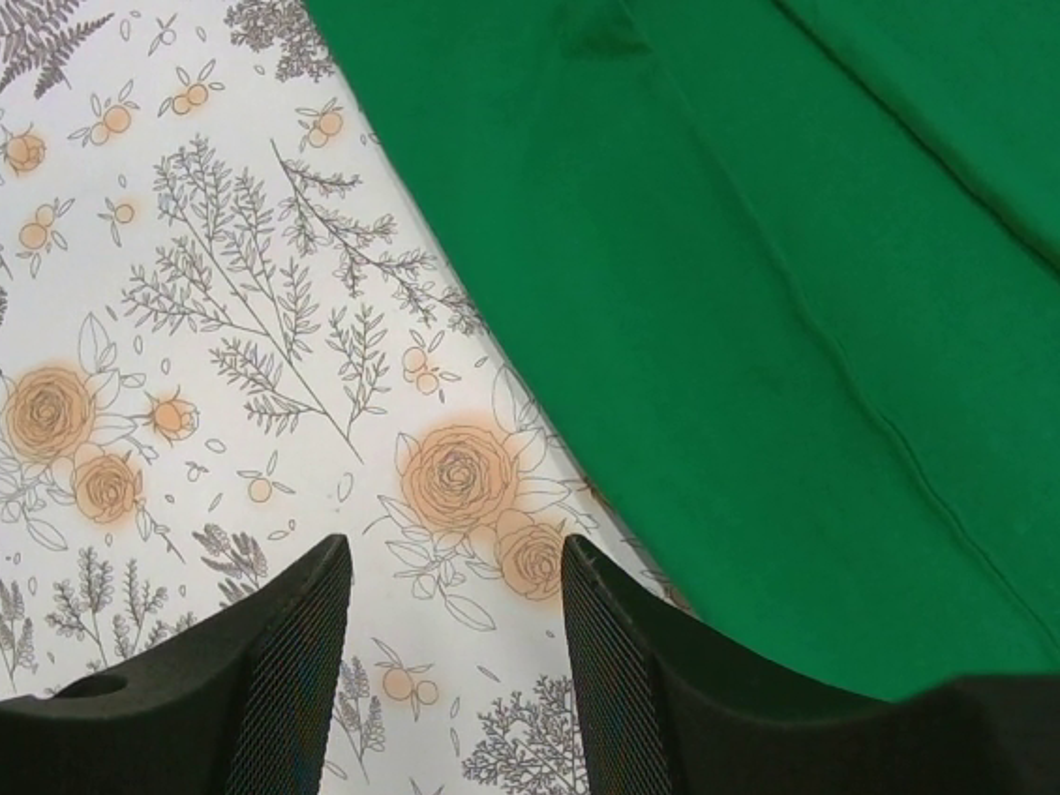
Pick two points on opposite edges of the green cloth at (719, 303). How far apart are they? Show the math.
Actual size ~ 16.4 cm
Edges: (561, 431), (921, 142)
Size in the image = sqrt((921 - 561)**2 + (431 - 142)**2) = 462 px
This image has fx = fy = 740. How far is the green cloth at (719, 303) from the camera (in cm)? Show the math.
Distance from the camera = focal length * actual size / size in the image = 740 * 16.4 / 462 = 26.3 cm
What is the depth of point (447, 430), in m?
0.274
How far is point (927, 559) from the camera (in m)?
0.237
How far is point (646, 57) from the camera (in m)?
0.275
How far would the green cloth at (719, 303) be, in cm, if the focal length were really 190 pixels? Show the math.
Distance from the camera = focal length * actual size / size in the image = 190 * 16.4 / 462 = 6.7 cm
